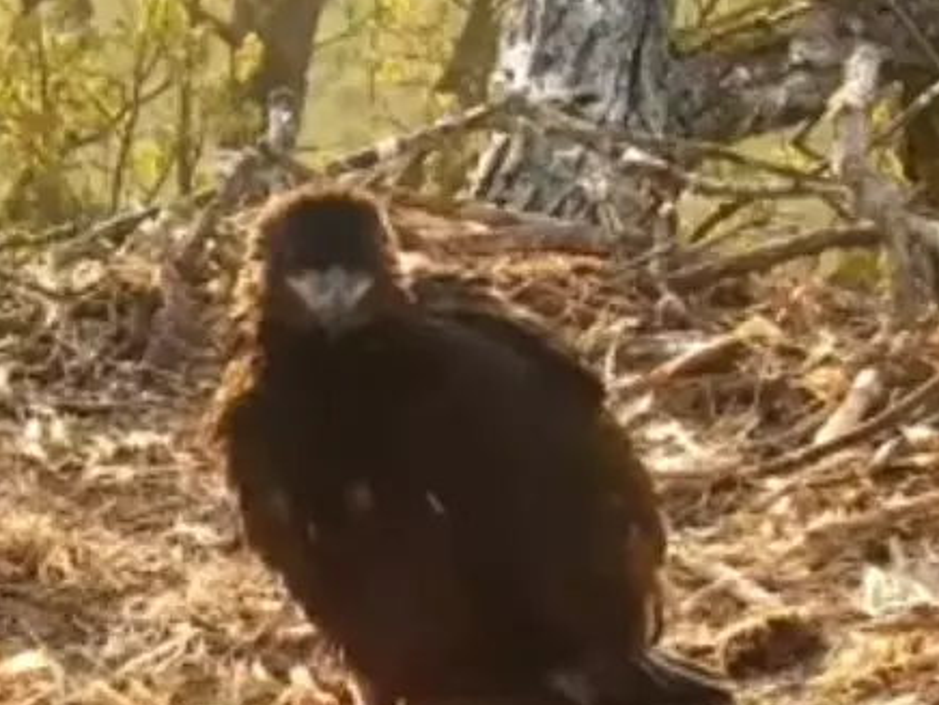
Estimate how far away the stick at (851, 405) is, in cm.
585.5
